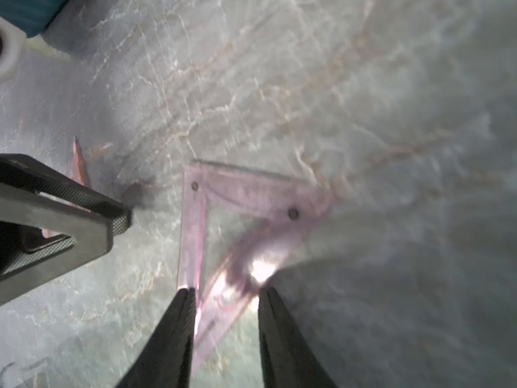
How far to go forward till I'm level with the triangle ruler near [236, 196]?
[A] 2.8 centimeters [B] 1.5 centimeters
A
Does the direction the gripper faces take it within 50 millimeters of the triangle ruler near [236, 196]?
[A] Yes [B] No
A
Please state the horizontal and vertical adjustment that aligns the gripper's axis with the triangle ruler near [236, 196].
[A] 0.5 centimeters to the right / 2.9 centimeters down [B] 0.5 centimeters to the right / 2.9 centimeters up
B
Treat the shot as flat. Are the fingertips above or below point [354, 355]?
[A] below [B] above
B
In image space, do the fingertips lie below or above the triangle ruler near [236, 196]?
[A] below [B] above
A
